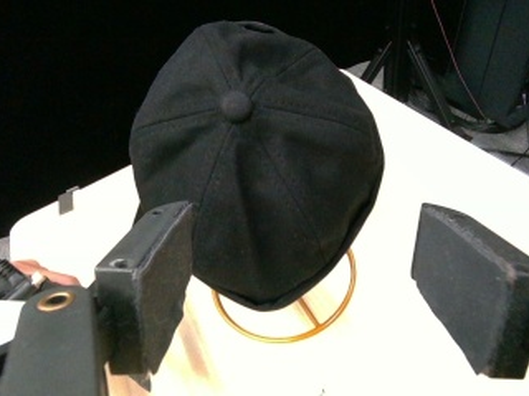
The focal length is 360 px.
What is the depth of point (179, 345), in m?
0.364
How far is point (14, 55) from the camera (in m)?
0.907
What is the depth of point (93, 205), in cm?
53.1
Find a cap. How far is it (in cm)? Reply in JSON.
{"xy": [257, 155], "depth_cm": 19.0}
